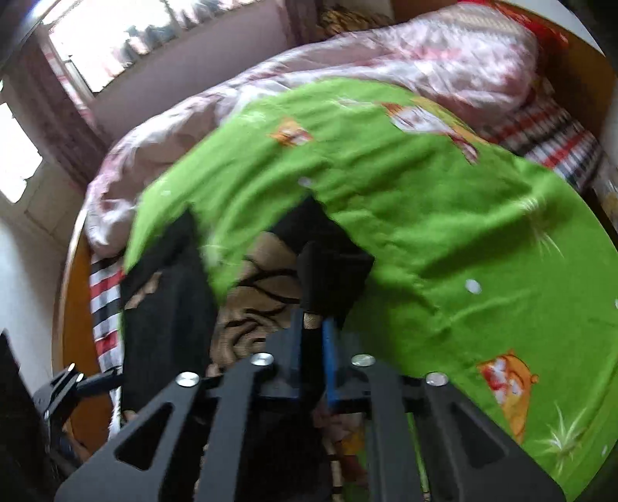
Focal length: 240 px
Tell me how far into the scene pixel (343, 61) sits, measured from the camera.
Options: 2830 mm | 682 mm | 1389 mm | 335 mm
682 mm
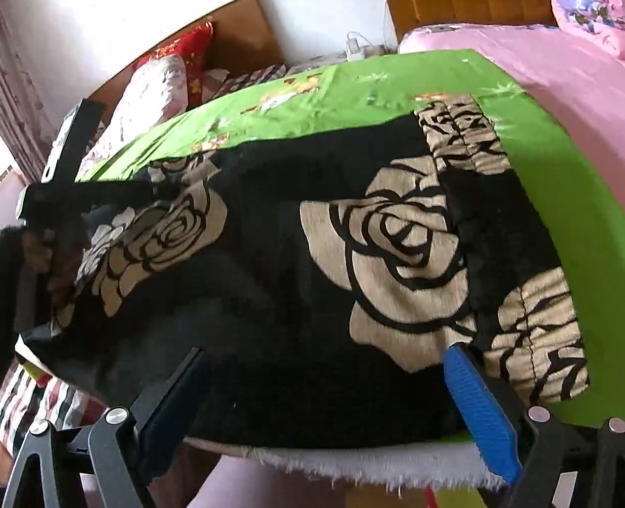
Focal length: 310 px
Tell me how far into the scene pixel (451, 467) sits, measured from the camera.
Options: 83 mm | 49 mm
83 mm
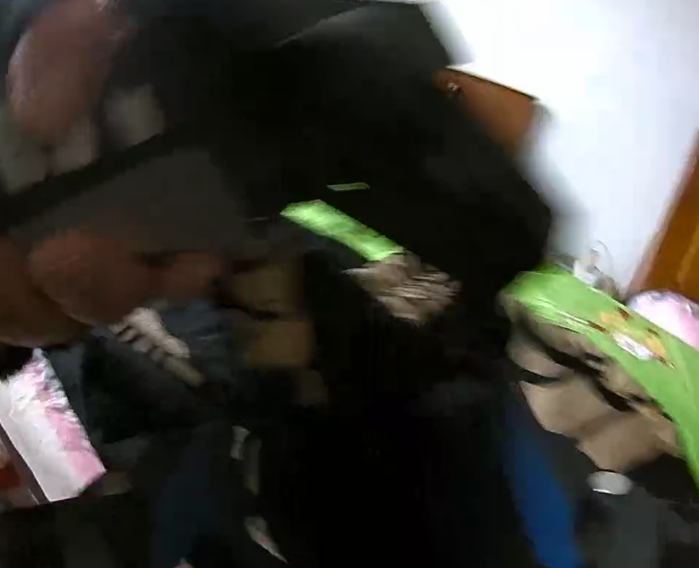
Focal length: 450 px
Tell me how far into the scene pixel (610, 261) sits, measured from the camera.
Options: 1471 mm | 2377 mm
1471 mm
